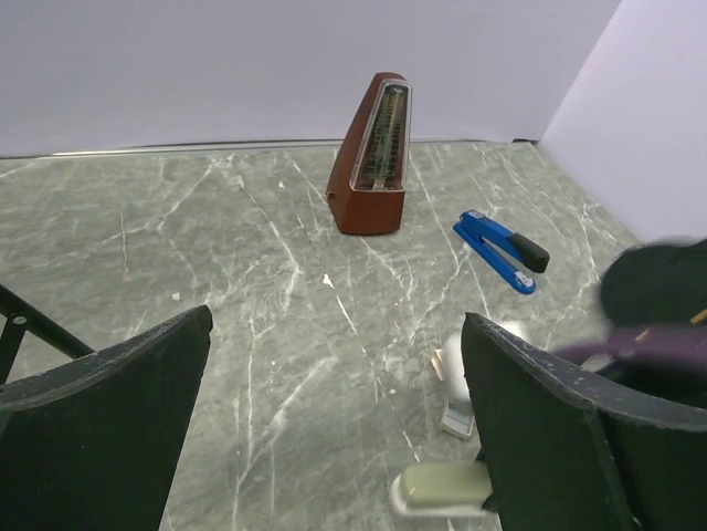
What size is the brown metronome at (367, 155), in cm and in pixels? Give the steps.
Actual size ≈ 20.7 cm
Edges: (362, 235), (374, 75)
Size in pixels = √((374 - 362)² + (235 - 75)²) = 160 px
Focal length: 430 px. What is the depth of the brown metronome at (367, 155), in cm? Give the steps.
Distance = focal length × actual size / size in pixels = 430 × 20.7 / 160 = 55.6 cm
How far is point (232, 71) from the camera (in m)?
0.639
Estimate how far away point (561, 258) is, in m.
0.682
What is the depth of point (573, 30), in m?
0.802
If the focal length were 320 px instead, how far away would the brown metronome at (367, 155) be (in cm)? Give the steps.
Distance = focal length × actual size / size in pixels = 320 × 20.7 / 160 = 41.4 cm
